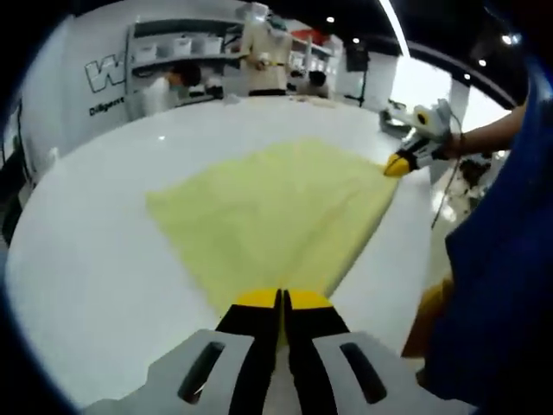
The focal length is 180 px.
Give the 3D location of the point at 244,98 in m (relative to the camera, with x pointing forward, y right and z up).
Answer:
(1.021, -0.233, 0.698)

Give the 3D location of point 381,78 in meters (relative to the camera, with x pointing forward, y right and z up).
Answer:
(3.476, 2.699, 3.477)

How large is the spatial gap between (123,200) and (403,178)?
0.494 m

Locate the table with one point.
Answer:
(95, 260)

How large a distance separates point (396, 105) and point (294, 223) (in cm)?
404.0

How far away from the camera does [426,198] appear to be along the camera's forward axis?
0.878ft

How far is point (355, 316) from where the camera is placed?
115mm

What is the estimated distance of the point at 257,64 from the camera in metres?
1.099

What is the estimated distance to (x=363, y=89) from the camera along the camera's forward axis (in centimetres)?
172.9

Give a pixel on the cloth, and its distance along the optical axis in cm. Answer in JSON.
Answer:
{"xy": [276, 212], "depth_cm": 19.7}

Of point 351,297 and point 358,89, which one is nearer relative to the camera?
point 351,297

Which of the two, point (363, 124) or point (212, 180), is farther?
point (363, 124)

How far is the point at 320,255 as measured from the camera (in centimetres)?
15.5

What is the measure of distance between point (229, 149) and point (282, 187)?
0.526 ft

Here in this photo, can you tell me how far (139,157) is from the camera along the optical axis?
29.6 cm

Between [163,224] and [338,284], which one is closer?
[338,284]

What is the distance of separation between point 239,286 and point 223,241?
4.7cm

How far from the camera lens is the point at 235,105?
0.797 metres

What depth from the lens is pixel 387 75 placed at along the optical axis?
3.325 m
